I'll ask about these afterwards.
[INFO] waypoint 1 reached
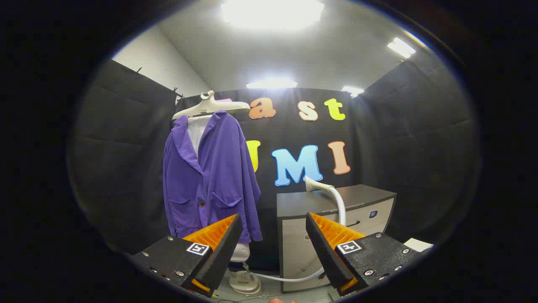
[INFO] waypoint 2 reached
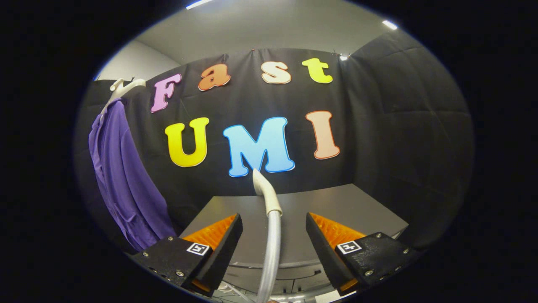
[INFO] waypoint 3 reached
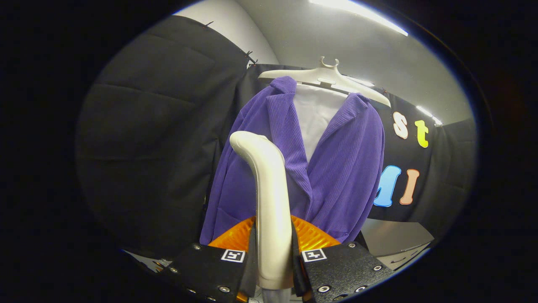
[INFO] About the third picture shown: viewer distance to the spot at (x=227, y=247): 72 mm.
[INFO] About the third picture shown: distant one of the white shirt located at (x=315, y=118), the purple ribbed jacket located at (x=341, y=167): The white shirt.
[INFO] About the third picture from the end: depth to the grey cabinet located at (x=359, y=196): 481 mm.
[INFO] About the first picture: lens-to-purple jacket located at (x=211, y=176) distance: 419 mm.
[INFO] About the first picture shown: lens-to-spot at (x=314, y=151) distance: 997 mm.
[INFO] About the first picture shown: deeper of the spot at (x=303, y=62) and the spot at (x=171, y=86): The spot at (x=303, y=62).
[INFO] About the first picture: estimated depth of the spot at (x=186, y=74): 1711 mm.
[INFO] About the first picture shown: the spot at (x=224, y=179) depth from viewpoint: 436 mm.
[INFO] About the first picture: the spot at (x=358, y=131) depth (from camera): 1062 mm.
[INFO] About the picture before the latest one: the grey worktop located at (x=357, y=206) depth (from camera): 286 mm.
